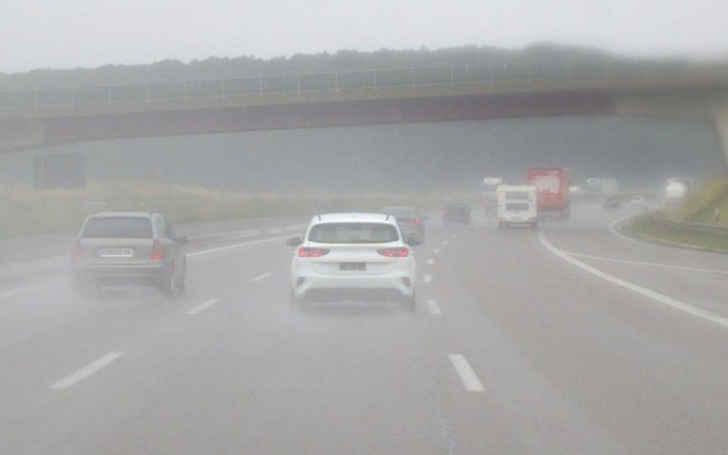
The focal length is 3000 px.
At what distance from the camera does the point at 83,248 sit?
156ft

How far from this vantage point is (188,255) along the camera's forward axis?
47.7 m

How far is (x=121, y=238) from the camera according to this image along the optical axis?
1876 inches

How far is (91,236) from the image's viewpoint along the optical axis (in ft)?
156

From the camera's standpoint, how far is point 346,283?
1610 inches

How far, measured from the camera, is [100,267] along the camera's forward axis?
47.7 meters

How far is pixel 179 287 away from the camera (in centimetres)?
4776
